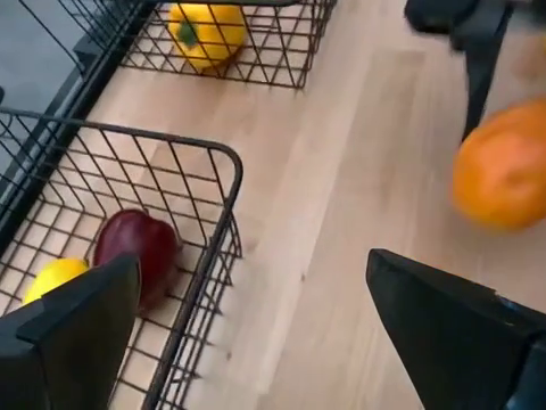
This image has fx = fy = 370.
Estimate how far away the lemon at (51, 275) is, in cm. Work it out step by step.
Real size ≈ 4.7 cm
Edge pixels: (28, 289), (80, 259)
Apparent size = √((80 − 28)² + (289 − 259)²) = 60 px
Depth = focal length × real size / apparent size = 370 × 4.7 / 60 = 29.0 cm
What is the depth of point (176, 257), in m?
0.328
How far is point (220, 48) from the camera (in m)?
0.392
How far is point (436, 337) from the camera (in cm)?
7.7
